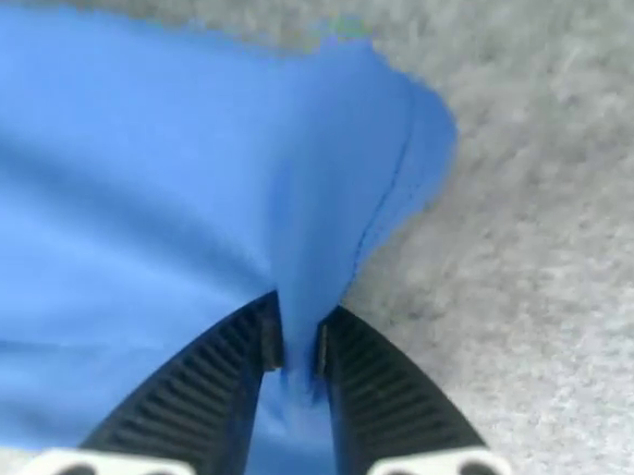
* **camera depth of the spot at pixel (623, 372):** 0.156m
* **deeper object, the spot at pixel (526, 462) vs the spot at pixel (104, 128):** the spot at pixel (526, 462)
* **the spot at pixel (519, 264) depth (from camera):** 0.137m
* **viewer distance to the spot at pixel (167, 104):** 0.113m
